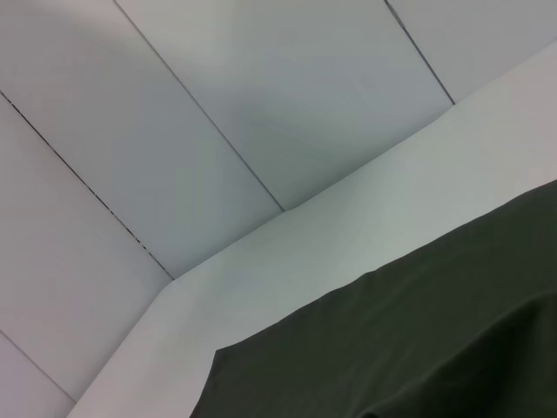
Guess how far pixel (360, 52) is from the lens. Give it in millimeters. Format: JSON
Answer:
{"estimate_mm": 892}
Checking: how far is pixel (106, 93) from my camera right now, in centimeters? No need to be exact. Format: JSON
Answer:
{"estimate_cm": 107}
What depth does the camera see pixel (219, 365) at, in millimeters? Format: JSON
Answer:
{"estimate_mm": 675}
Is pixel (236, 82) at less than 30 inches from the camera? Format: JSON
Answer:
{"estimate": false}
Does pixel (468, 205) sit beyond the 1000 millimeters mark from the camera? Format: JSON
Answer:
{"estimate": false}
